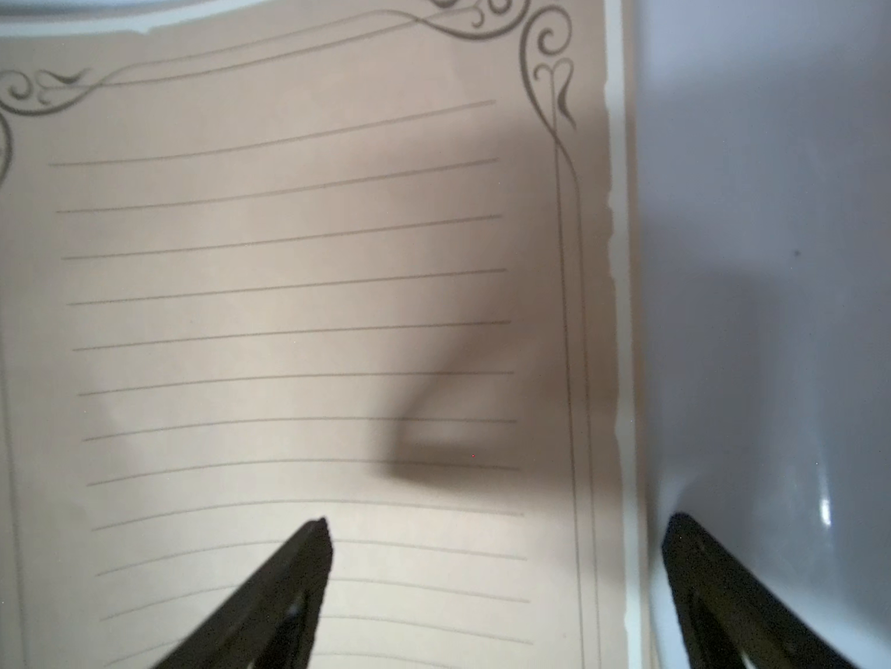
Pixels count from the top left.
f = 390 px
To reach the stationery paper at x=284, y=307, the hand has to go left.
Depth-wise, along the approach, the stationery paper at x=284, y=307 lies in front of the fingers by 3.6 centimeters.
